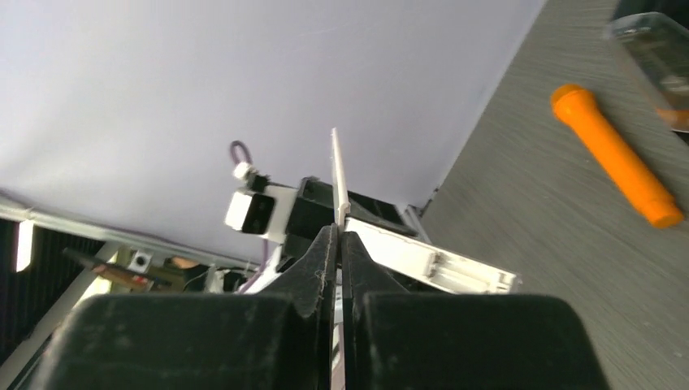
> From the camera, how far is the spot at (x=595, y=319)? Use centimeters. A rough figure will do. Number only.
39
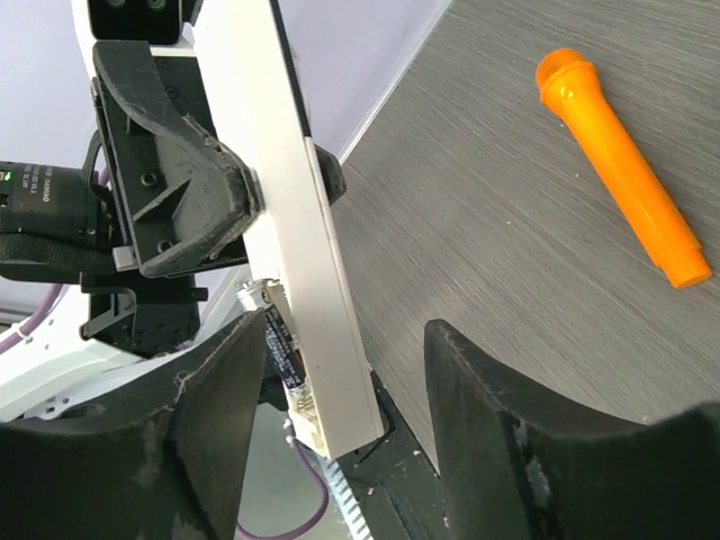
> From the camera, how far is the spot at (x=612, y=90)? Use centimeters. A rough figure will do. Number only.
43
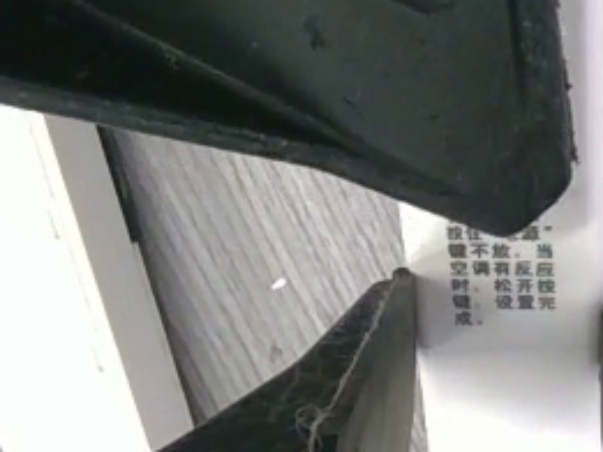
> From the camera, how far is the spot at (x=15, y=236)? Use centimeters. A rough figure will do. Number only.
20
